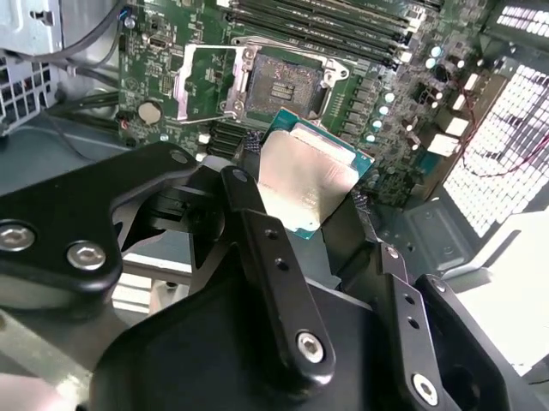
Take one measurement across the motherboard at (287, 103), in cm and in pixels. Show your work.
True size: about 29.7 cm
Edges: (120, 103), (446, 103)
Size in the image = 446 - 120 = 326 px
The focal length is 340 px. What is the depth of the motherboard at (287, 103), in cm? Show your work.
Distance from the camera = focal length * true size / size in the image = 340 * 29.7 / 326 = 31.0 cm
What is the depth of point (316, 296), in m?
0.084
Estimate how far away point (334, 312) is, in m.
0.082
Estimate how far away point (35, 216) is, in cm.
6.3
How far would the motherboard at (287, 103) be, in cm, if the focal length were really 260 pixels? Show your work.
Distance from the camera = focal length * true size / size in the image = 260 * 29.7 / 326 = 23.7 cm
